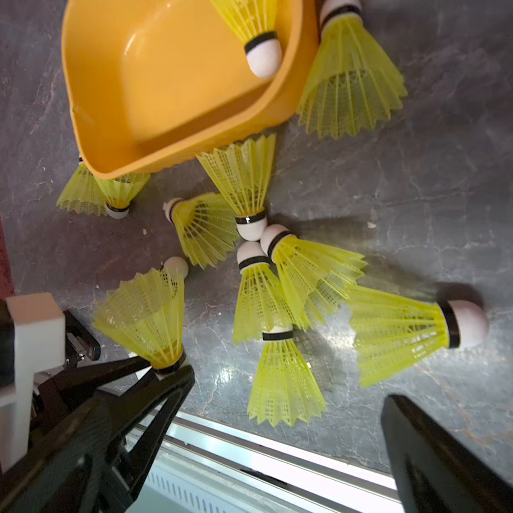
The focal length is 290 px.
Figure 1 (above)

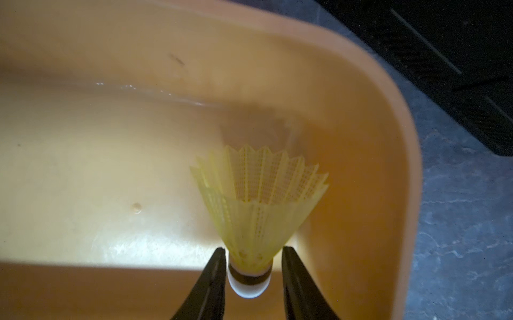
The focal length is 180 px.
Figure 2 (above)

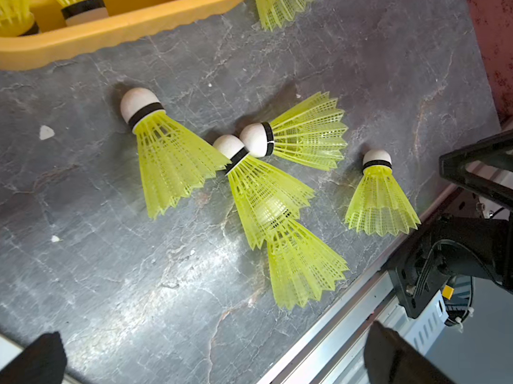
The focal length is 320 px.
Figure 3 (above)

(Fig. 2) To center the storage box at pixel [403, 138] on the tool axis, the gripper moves 52 millimeters to the right and 65 millimeters up.
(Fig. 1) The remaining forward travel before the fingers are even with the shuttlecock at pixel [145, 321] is 90 millimeters.
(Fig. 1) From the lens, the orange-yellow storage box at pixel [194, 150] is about 229 millimeters away.
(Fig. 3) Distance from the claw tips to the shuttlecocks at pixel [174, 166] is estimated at 114 millimeters.
